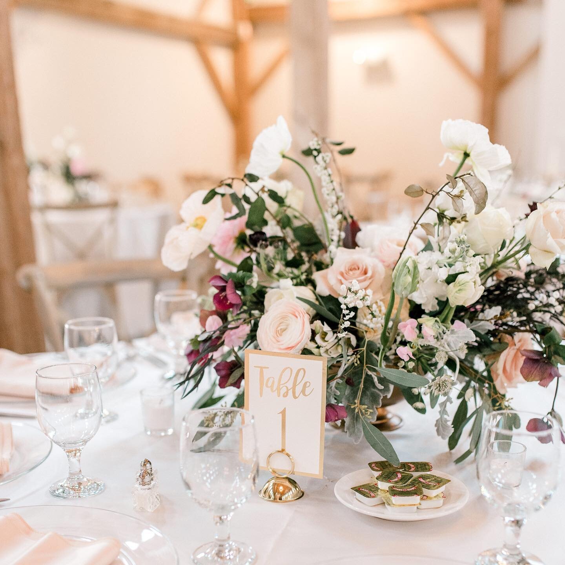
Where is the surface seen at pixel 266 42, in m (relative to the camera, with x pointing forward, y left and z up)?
(9.22, 0.23, 3.53)

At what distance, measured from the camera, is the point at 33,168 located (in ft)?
16.9

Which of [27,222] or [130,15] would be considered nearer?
[27,222]

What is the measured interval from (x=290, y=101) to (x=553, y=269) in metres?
8.50

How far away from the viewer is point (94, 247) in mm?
3938

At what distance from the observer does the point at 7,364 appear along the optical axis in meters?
1.31

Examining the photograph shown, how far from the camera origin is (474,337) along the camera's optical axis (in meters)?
0.84

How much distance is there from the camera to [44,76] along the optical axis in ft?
20.5

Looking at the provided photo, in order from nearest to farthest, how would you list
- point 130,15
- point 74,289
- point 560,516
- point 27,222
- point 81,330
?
1. point 560,516
2. point 81,330
3. point 74,289
4. point 27,222
5. point 130,15

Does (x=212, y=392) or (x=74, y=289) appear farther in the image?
(x=74, y=289)

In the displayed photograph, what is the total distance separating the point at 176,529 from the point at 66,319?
2.38m

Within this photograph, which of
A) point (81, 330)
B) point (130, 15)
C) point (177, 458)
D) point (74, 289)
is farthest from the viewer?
point (130, 15)

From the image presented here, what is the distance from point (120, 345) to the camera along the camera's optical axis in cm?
155

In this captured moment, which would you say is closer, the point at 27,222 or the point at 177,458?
the point at 177,458

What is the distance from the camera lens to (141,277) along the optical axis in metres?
2.13

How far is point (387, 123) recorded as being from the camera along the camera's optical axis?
8602 millimetres

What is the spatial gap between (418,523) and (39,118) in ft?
20.8

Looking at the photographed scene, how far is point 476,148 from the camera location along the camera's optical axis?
0.89 m

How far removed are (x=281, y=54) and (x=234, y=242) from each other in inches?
343

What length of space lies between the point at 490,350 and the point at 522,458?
26 cm

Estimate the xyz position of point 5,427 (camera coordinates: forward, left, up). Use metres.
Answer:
(1.00, 0.44, -0.23)

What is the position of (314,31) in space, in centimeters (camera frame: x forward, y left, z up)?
(215, -11, 86)

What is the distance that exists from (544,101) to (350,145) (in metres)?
2.79
